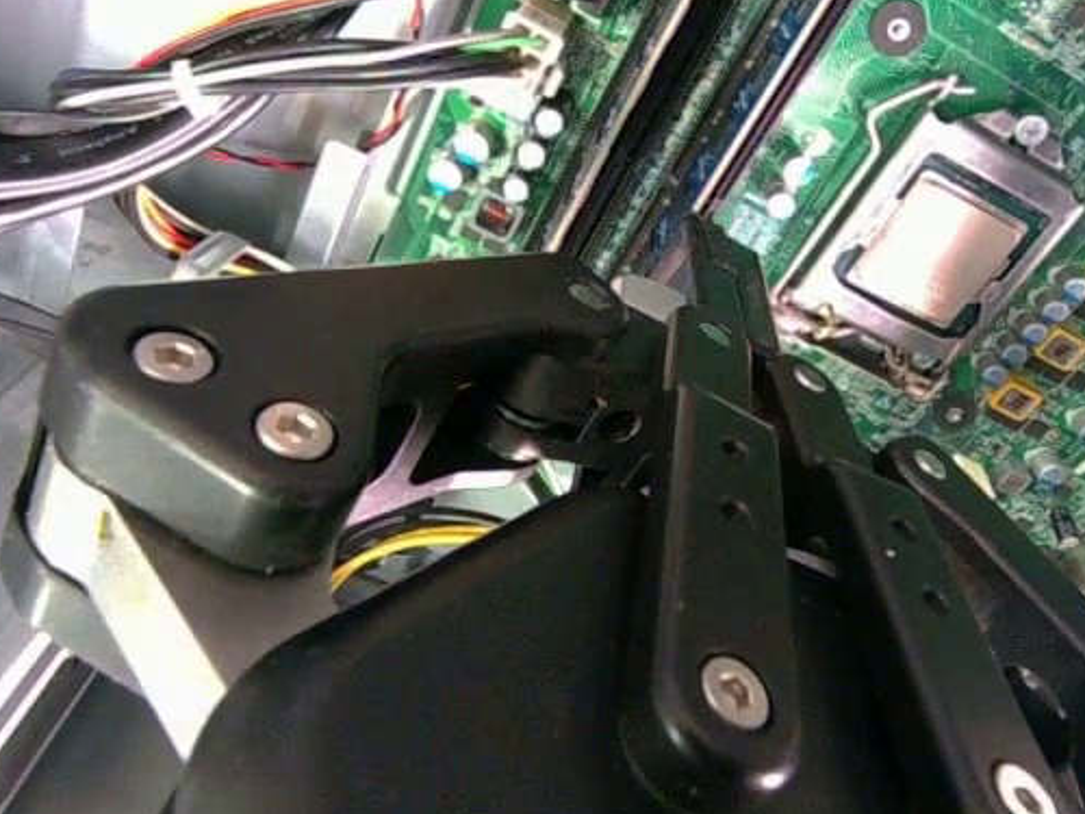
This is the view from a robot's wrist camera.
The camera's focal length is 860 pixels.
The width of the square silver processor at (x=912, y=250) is 5.7 cm.
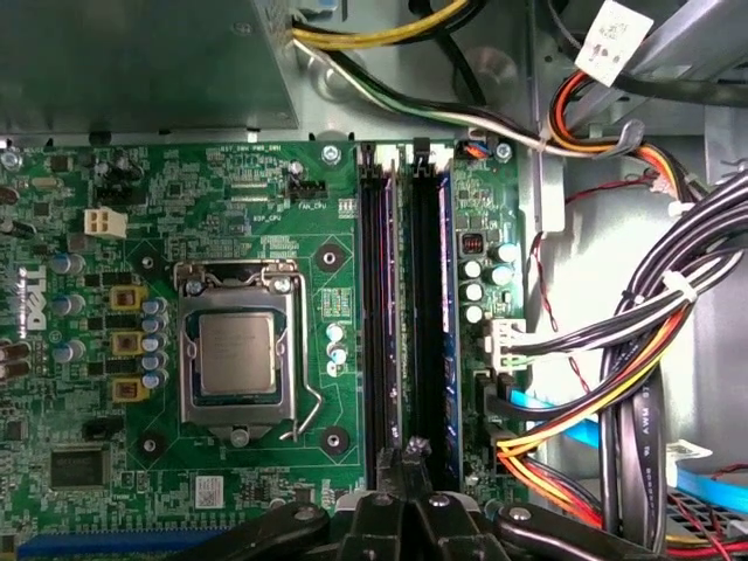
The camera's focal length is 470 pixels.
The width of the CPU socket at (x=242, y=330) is 4.8 cm.
